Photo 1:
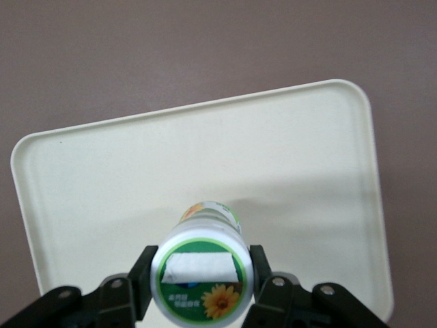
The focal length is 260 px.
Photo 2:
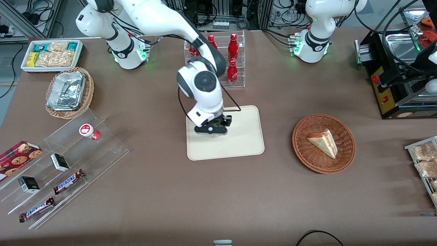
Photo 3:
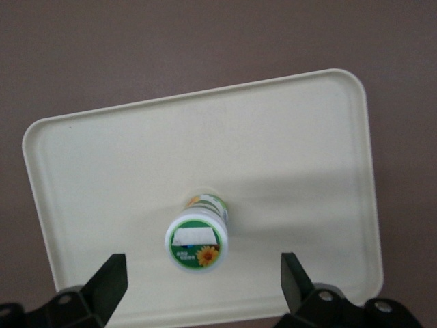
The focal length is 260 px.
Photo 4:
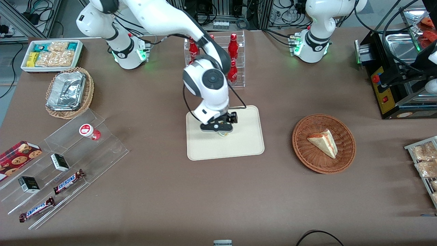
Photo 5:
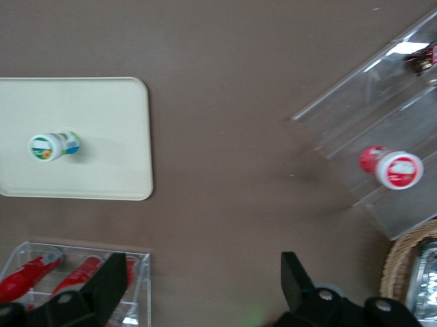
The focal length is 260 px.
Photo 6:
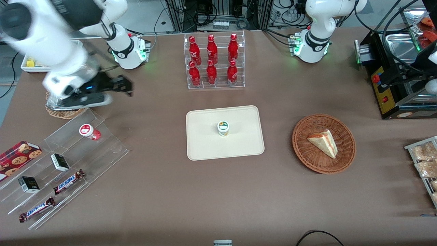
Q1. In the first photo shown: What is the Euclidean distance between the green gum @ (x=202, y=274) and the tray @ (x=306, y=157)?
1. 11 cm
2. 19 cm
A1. 2

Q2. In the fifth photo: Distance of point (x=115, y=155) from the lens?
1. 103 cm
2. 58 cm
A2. 2

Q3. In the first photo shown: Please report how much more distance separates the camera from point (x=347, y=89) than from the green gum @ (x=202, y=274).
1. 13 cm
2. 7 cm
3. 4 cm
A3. 1

